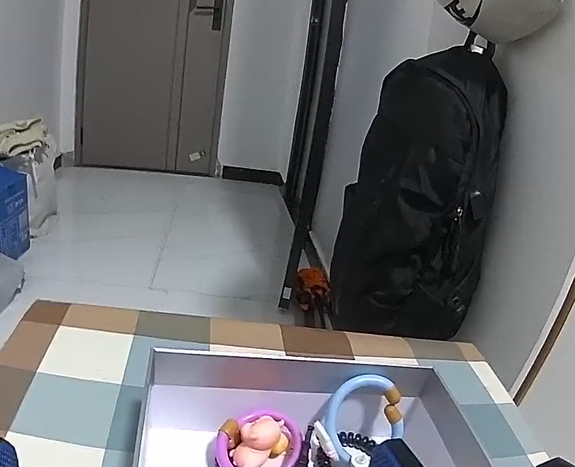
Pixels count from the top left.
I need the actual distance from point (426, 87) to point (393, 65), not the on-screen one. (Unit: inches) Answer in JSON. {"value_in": 20.4}
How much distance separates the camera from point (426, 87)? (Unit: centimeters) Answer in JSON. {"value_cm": 54.9}
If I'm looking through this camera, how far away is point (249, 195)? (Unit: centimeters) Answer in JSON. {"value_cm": 235.6}
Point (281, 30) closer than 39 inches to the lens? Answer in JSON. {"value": false}
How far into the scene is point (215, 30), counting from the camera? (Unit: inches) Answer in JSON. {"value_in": 90.1}
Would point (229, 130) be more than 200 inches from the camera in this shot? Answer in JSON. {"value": false}
